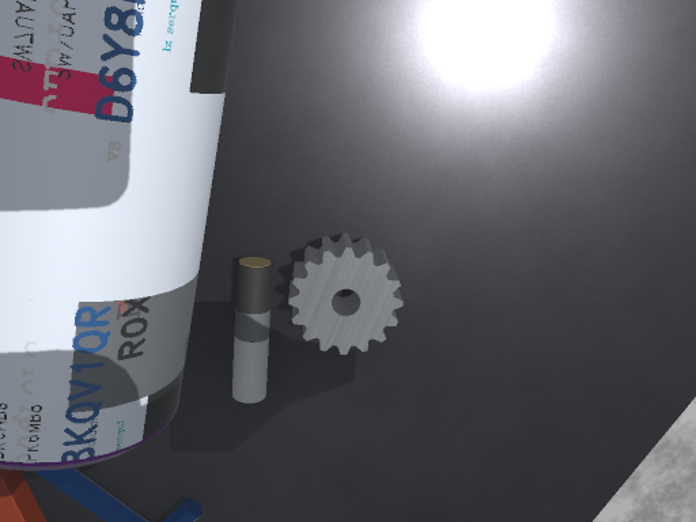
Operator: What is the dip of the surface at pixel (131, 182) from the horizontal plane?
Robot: About 36 deg
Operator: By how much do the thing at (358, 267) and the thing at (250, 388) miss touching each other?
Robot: About 0.005 m
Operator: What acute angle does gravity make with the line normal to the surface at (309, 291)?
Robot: About 0 deg
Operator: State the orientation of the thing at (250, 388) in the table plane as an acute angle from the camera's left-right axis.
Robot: About 85 deg
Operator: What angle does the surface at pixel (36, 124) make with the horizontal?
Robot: About 6 deg
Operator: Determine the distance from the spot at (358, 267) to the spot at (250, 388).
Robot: About 0.051 m
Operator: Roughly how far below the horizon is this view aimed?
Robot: About 73 deg
